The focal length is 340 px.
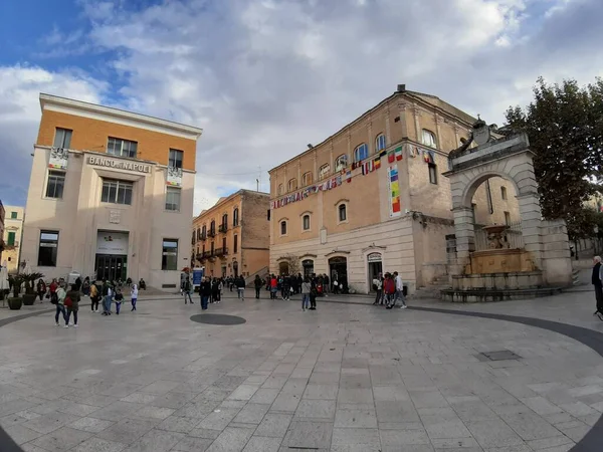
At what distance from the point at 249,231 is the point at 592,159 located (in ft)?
103

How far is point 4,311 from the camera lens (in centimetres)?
1423

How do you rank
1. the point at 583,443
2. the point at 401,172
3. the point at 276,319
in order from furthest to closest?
the point at 401,172 → the point at 276,319 → the point at 583,443

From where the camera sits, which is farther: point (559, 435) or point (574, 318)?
point (574, 318)

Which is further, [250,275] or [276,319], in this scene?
[250,275]

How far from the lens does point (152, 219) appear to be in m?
29.4

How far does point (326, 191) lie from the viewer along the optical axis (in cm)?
2845

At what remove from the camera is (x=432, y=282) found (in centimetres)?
2028

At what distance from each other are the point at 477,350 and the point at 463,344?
0.56 meters

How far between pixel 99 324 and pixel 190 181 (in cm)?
2237

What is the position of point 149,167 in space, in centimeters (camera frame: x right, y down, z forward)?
(-1339, -517, 2973)

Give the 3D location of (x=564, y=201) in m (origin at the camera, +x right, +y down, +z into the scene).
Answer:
(18.02, -1.69, 23.17)

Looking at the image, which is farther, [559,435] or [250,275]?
[250,275]

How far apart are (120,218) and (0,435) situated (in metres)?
27.7

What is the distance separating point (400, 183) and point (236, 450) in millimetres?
20808

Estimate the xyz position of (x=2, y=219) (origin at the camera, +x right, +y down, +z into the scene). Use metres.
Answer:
(-43.15, -0.94, 48.78)

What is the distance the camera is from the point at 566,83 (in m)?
22.6

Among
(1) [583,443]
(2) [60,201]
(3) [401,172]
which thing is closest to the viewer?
(1) [583,443]

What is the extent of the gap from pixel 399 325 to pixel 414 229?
12.1 metres

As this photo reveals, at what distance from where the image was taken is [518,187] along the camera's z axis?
15906mm

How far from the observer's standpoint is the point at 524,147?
1567 cm

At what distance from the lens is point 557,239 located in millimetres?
14695

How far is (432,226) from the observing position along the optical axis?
21.9 metres
